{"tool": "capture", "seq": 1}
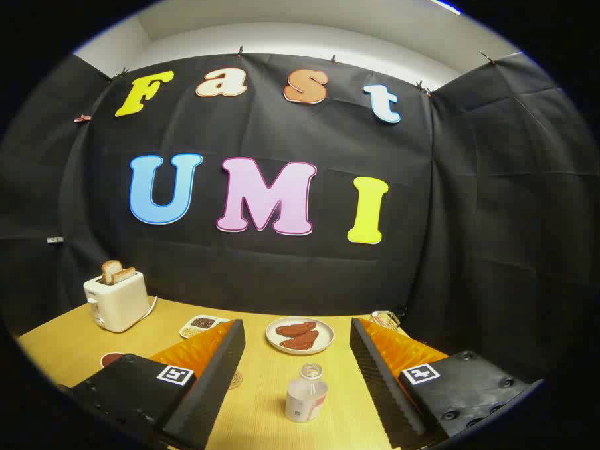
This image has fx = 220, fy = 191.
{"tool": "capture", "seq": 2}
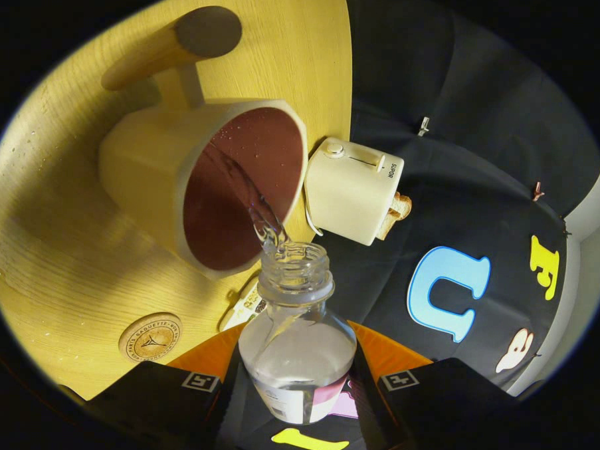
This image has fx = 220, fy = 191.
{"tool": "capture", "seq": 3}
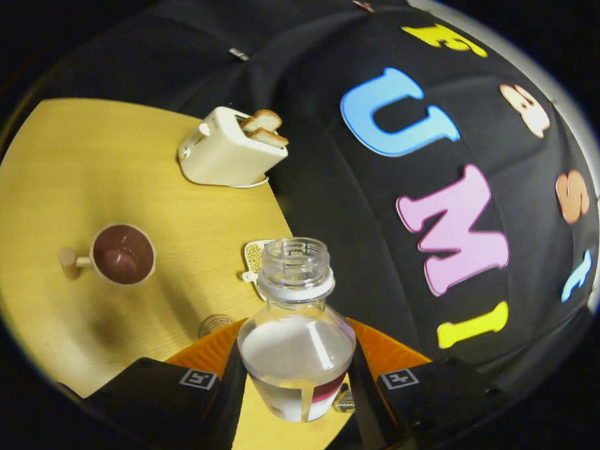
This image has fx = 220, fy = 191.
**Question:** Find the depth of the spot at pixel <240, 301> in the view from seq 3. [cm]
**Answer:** about 36.4cm

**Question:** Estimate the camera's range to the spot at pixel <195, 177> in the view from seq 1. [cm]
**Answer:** about 73.4cm

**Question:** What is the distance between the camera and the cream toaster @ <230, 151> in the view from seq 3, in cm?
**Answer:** about 37.6cm

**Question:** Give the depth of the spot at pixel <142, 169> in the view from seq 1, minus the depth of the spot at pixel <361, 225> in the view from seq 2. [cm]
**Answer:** 29.9cm

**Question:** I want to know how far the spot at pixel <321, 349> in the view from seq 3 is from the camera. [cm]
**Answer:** about 8.5cm

